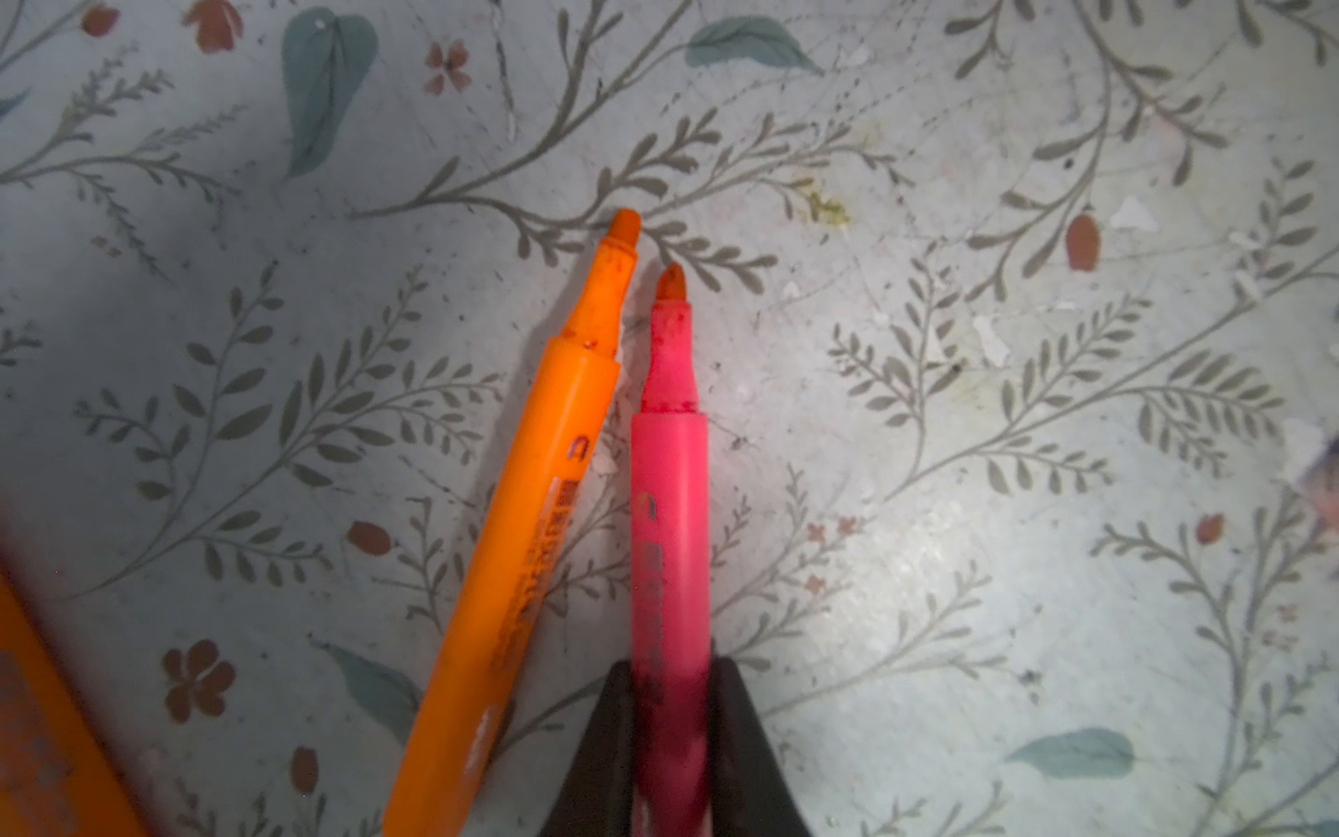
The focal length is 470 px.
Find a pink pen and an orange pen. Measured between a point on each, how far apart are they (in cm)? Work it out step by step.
Pink pen: at (671, 538), depth ≈ 8.4 cm
Orange pen: at (476, 669), depth ≈ 8.7 cm
Difference in the image plane ≈ 4.3 cm
Depth difference = 8.7 − 8.4 = 0.3 cm
Distance = √(difference in the image plane² + depth difference²) = √(4.3² + 0.3²) = 4.3 cm
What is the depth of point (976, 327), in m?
0.096
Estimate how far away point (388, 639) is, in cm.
10.0
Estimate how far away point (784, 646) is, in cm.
9.8
